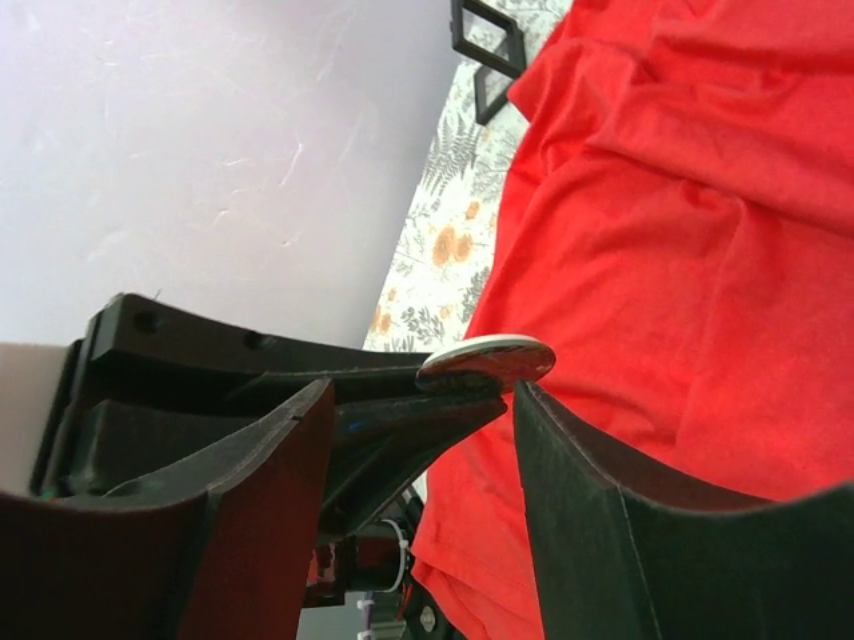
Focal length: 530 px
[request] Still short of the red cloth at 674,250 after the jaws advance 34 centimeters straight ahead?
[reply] no
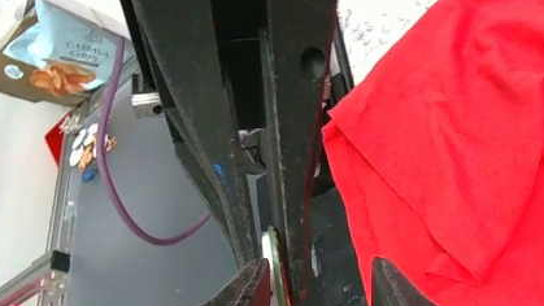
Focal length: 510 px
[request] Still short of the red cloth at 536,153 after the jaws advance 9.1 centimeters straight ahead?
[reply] yes
